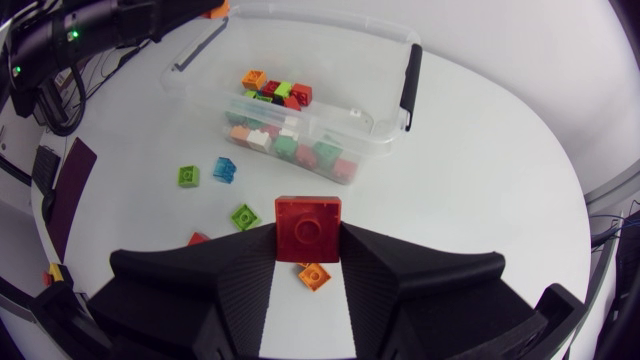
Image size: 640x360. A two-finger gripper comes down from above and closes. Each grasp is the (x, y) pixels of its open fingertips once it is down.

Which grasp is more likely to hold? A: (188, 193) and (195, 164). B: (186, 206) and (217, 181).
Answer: A

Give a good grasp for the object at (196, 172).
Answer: [[177, 191], [205, 165]]

